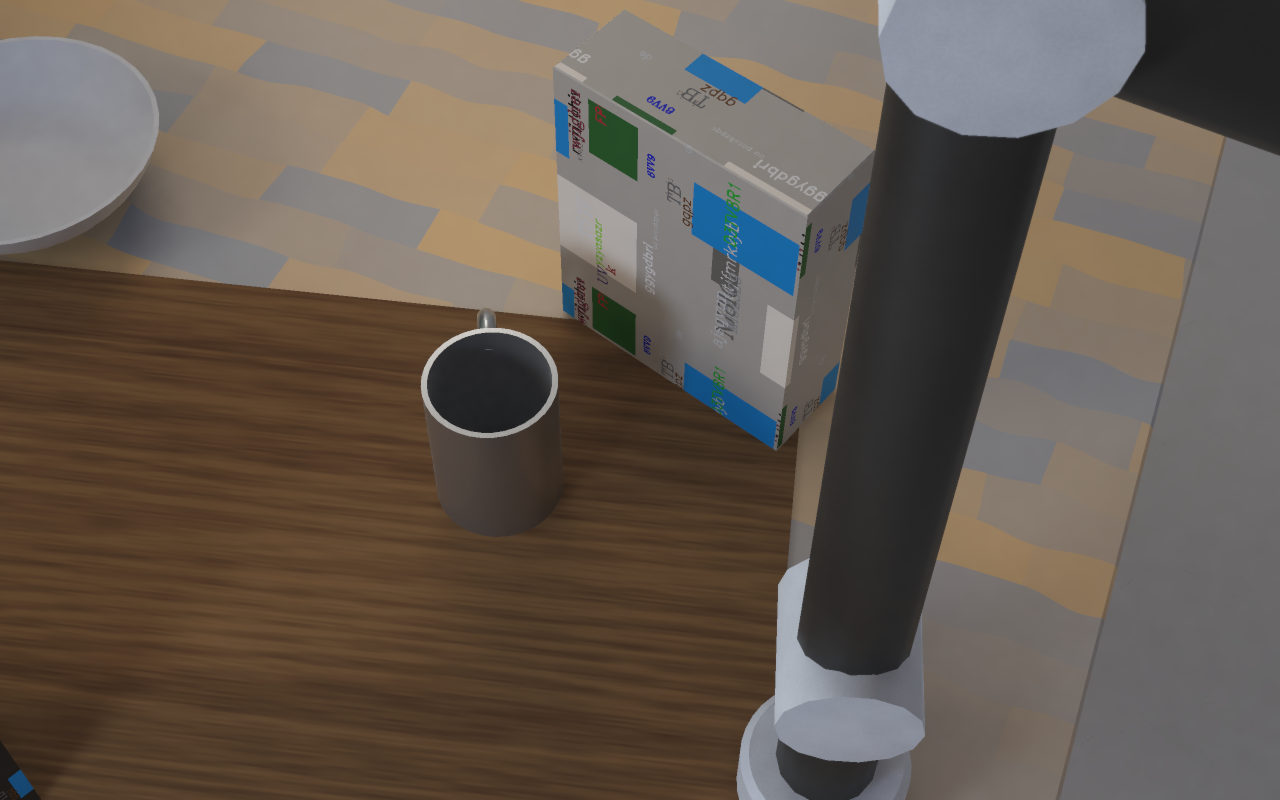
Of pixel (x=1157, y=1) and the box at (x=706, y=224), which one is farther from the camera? the box at (x=706, y=224)
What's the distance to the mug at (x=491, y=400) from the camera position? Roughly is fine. 36 in
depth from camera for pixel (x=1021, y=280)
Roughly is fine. 40 in
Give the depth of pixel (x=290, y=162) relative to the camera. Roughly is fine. 42 in
